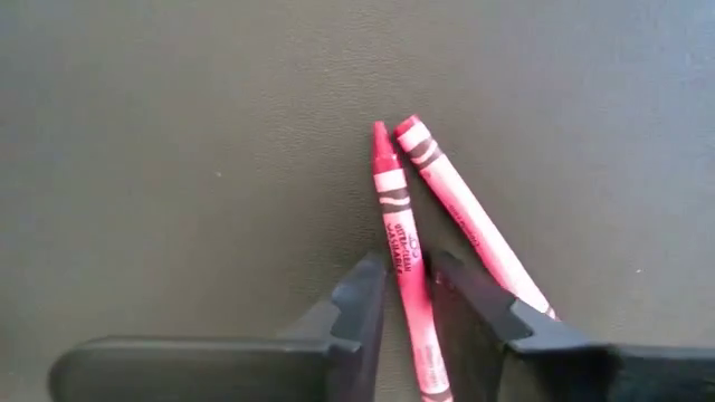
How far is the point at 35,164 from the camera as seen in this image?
10.7 cm

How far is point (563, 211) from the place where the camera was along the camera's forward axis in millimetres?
114

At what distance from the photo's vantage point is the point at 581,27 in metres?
0.109

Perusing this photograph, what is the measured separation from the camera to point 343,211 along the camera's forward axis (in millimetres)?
112

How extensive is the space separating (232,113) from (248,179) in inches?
0.79

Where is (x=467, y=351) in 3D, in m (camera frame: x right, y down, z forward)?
(0.021, 0.029, 0.071)

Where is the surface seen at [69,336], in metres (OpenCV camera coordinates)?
(-0.091, 0.041, 0.112)

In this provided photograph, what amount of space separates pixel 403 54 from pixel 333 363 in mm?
94

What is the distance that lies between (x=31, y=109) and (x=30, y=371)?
0.080 metres

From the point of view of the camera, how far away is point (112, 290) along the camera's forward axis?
0.111 m

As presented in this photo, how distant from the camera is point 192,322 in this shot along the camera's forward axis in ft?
0.371

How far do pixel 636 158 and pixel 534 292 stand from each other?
0.055m

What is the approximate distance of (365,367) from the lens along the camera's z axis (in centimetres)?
6.6

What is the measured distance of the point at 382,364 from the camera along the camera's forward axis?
0.116m

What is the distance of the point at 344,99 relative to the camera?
0.356 feet

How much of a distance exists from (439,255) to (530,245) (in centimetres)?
3.6

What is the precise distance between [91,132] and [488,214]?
12.3cm

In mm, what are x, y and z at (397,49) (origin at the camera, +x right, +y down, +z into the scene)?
(11, -46, 108)
